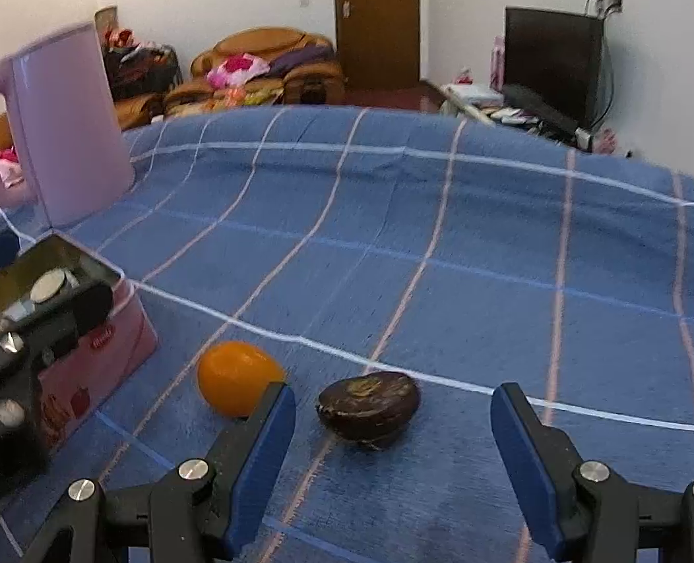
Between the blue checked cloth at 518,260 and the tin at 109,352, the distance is 25.2 cm.
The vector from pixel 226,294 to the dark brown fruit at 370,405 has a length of 13.7 cm.
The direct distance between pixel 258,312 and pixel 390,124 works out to 18.8 cm.
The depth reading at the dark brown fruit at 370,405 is 15.1 cm.
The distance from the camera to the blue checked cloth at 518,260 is 24.8 cm.
